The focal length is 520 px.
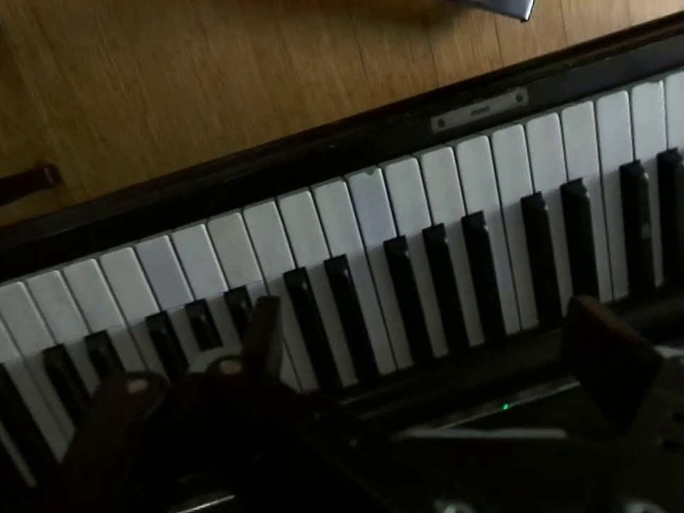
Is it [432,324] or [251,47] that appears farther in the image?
[251,47]

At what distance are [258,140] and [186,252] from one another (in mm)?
741

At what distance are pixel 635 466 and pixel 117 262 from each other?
1.002ft

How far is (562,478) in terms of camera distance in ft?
0.285

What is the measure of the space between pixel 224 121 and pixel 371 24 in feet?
1.087

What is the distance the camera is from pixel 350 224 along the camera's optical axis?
1.104ft

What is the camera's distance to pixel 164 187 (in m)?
0.356

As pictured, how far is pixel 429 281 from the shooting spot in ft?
1.165

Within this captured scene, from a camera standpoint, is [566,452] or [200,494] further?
[200,494]

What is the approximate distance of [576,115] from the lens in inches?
13.22

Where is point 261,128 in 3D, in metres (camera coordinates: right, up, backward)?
(-0.159, 0.251, -1.021)

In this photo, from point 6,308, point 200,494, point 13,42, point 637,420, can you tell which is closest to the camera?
point 637,420

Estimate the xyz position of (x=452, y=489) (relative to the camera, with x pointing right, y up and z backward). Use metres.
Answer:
(0.015, -0.032, -0.073)

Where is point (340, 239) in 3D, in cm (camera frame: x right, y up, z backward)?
(-0.1, 1.1, -33.9)

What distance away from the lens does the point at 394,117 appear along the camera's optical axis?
35.4 centimetres

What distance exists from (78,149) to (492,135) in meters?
0.900

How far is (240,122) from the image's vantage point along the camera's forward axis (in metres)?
1.013

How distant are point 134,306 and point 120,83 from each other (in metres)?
0.779

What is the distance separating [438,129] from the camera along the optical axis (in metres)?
0.347

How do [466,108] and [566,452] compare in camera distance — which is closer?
[566,452]

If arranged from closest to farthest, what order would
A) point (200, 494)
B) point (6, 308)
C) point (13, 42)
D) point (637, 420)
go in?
point (637, 420)
point (6, 308)
point (200, 494)
point (13, 42)

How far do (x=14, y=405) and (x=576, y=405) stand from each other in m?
0.375

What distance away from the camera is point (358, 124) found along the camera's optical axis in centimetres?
36.7
